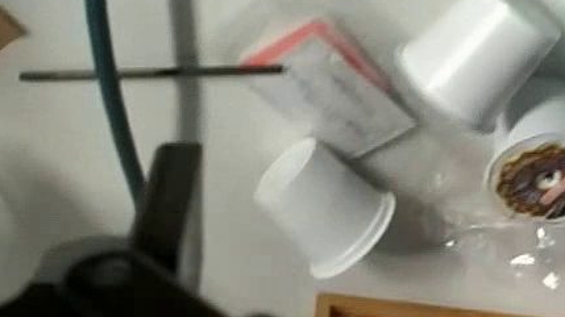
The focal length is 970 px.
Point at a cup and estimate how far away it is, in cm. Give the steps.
Pixel: (332, 212)
Endpoints: (276, 158), (369, 250)
Span in pixels = √((369 - 276)² + (250 - 158)²) = 131 px
Actual span ≈ 5.7 cm
Distance = focal length × actual span / span in pixels = 970 × 5.7 / 131 = 42.2 cm
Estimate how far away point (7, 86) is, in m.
0.44
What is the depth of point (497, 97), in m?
0.36
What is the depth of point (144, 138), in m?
0.45
